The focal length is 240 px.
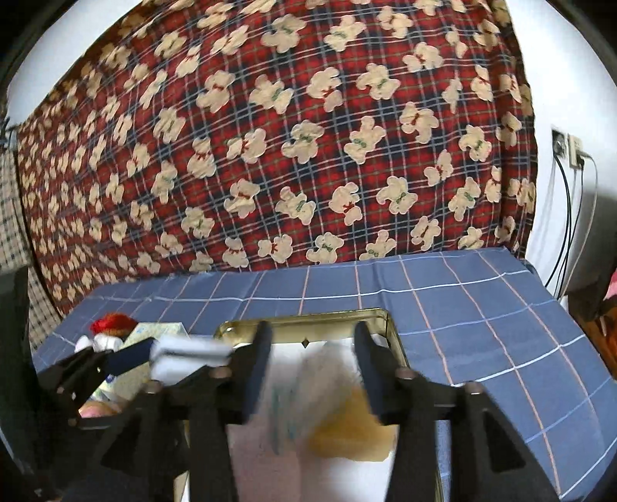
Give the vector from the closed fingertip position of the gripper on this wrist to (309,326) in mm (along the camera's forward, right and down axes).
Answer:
(135, -4, 32)

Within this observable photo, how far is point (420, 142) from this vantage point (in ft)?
1.11

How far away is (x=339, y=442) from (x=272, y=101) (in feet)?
1.46

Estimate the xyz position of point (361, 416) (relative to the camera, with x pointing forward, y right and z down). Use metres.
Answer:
(0.153, 0.038, 0.115)

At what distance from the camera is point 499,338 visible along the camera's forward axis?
0.733 feet

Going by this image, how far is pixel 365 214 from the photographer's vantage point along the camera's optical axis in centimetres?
42.0

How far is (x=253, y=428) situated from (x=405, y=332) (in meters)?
0.21

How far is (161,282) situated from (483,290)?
67.1 cm

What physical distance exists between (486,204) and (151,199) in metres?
0.69

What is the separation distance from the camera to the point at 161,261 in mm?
480

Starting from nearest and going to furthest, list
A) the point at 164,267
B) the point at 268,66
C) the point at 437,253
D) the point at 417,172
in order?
the point at 268,66
the point at 417,172
the point at 437,253
the point at 164,267

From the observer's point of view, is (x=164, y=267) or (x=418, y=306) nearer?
(x=418, y=306)

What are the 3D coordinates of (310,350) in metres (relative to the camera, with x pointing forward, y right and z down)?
(0.262, -0.001, 0.098)

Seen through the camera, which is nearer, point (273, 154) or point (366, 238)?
point (273, 154)

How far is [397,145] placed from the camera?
34.9cm

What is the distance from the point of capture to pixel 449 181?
0.37 metres

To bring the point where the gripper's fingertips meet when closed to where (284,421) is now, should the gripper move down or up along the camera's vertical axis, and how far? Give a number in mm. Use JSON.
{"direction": "down", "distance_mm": 110}

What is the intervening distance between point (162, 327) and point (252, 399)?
0.847 ft

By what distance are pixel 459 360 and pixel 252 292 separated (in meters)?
0.34

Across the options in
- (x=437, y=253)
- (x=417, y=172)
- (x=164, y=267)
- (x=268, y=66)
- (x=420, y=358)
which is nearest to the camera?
(x=420, y=358)

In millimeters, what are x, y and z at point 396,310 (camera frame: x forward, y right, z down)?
(319, 121, 63)

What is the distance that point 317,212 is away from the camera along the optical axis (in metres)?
0.42

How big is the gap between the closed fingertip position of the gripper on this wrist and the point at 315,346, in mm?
148

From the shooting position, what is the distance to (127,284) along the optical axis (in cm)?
52.4

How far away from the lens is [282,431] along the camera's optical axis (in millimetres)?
179

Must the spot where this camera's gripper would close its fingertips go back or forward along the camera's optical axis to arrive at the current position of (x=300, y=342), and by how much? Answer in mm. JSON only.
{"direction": "forward", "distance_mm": 145}
